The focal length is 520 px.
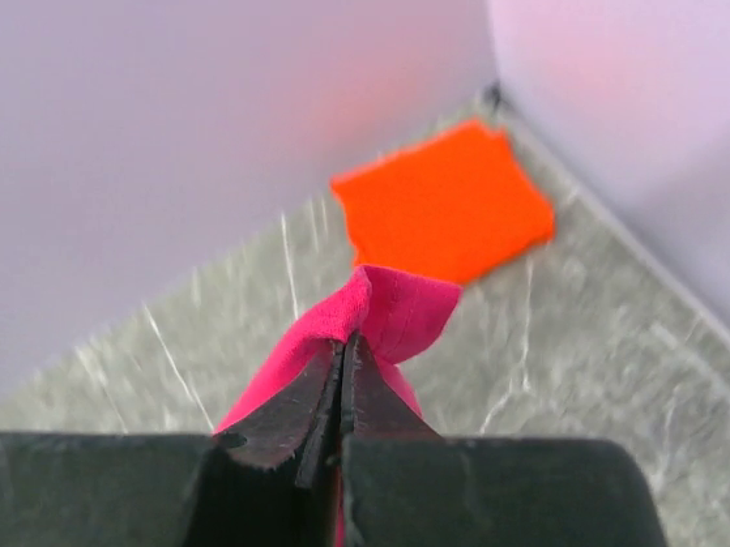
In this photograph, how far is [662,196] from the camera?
515mm

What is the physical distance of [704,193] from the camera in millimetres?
454

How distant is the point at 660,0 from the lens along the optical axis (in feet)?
1.26

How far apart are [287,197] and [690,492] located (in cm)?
56.9

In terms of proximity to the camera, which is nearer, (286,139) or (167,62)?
(167,62)

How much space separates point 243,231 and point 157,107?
225 millimetres

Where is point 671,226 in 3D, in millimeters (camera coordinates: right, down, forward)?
(318, -49, 528)

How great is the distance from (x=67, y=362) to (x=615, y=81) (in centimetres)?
78.6

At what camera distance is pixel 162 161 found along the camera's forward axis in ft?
1.96

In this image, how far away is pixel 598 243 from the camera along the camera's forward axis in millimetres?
572

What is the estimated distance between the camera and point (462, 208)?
0.61 m

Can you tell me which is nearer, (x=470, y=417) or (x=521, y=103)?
(x=470, y=417)

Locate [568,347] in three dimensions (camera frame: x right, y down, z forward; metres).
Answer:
(0.212, 0.078, 0.531)

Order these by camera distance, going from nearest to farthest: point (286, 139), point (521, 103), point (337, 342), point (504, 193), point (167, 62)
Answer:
point (337, 342) → point (167, 62) → point (504, 193) → point (286, 139) → point (521, 103)

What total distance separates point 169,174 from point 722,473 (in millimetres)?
647

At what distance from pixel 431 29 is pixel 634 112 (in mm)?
264

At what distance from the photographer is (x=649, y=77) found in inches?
17.30

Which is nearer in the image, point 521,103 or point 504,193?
point 504,193

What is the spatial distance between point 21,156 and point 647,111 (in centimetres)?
61.3

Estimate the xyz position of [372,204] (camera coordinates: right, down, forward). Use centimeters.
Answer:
(1.0, -8.7, 64.9)

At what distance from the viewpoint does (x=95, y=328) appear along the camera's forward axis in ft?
2.46

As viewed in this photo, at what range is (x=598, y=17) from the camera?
45.8 centimetres

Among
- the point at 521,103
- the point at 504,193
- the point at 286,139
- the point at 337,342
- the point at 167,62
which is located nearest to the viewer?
the point at 337,342
